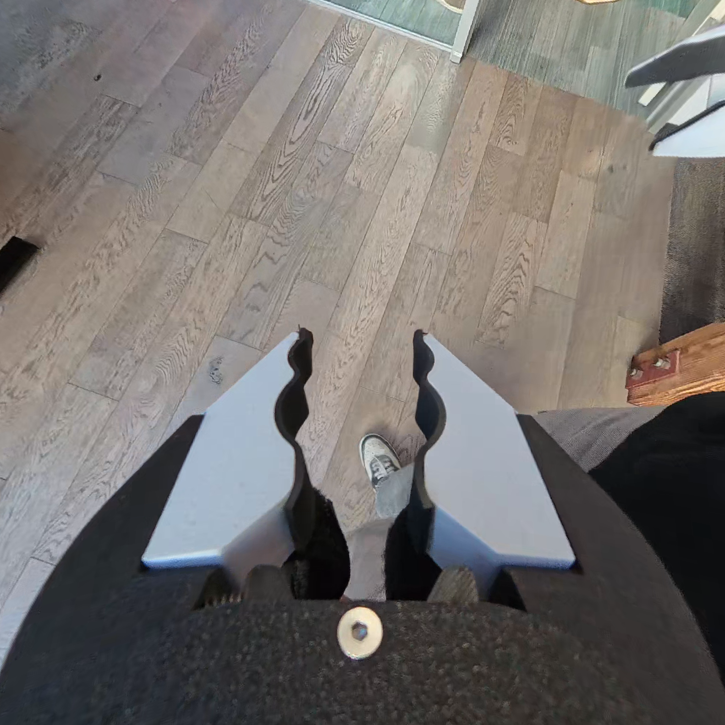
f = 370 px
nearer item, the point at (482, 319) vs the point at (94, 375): The point at (94, 375)
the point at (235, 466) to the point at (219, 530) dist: 16 mm
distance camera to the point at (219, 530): 66 mm
